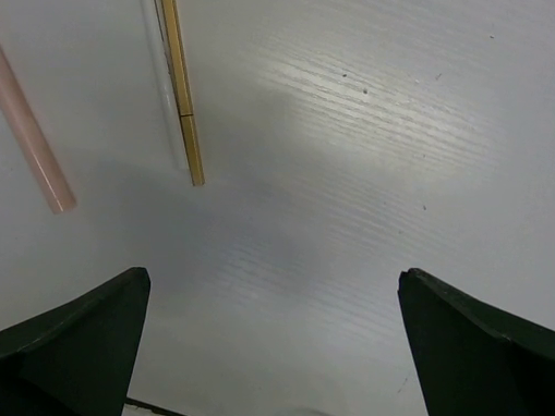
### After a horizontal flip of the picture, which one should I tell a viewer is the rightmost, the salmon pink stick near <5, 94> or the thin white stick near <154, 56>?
the salmon pink stick

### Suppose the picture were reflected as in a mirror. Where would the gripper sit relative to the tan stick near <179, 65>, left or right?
left

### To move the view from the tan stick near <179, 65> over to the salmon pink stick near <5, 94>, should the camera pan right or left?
left

